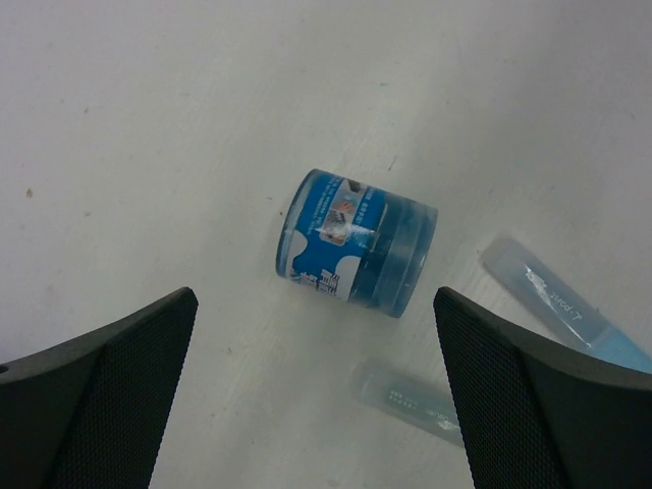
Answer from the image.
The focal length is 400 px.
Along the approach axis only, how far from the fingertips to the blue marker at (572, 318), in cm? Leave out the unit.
3.9
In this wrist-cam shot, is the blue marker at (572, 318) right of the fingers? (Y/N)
Y
